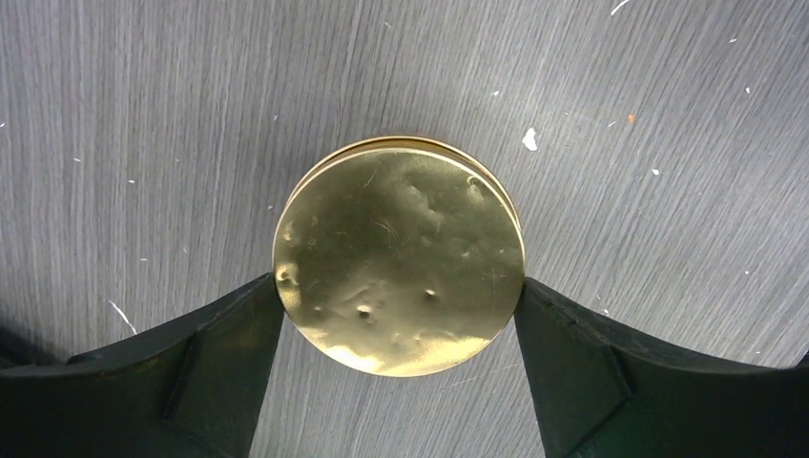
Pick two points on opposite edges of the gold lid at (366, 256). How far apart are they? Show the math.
Real size ≈ 8.0 cm
Edge pixels: (273, 256), (524, 256)
Size in pixels = 524 − 273 = 251 px
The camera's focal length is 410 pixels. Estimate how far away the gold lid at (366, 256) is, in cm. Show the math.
Distance from the camera = focal length × real size / size in pixels = 410 × 8.0 / 251 = 13.1 cm
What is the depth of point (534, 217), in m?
0.21
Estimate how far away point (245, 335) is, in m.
0.11
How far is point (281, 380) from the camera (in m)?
0.25
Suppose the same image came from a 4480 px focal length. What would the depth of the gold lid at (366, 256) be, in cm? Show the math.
Distance from the camera = focal length × real size / size in pixels = 4480 × 8.0 / 251 = 142.8 cm
